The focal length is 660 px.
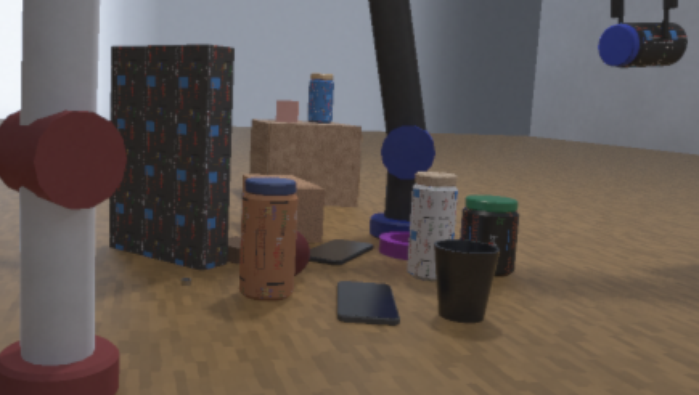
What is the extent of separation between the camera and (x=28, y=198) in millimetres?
455

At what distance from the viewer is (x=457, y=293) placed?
0.748 metres

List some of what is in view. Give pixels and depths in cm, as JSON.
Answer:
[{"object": "cup", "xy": [463, 278], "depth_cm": 74.2}, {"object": "jar", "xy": [267, 238], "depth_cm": 76.1}]

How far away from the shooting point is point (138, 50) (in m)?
0.913

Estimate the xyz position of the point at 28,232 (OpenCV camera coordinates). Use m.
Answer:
(-0.234, 0.025, 0.459)

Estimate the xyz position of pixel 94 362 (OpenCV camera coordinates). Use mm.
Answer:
(-193, 125, 484)

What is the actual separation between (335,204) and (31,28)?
1.100 meters

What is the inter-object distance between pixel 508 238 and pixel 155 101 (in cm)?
53.5

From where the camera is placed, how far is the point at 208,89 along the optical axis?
0.856 m

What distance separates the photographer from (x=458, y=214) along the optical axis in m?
1.511

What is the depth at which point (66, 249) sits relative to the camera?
1.519ft

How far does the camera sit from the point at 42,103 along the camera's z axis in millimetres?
443

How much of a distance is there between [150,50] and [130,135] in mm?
129

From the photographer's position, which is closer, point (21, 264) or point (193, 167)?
point (21, 264)

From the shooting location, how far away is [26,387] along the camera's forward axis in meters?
0.452

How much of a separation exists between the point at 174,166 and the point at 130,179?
94mm
